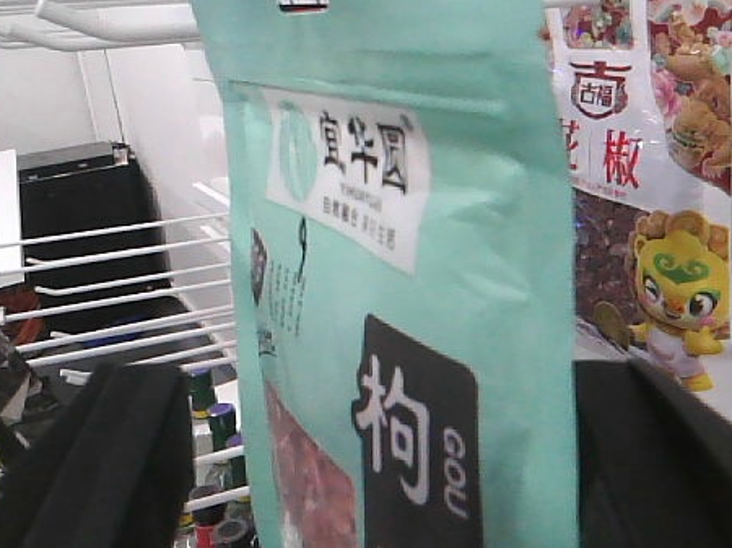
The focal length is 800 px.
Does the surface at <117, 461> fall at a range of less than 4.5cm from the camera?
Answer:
No
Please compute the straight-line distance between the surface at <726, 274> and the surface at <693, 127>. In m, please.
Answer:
0.060m
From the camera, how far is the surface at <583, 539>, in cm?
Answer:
9.6cm
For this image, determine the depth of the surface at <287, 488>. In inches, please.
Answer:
7.2in
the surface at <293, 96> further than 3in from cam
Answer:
Yes
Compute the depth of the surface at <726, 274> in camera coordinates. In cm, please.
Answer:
31.5cm
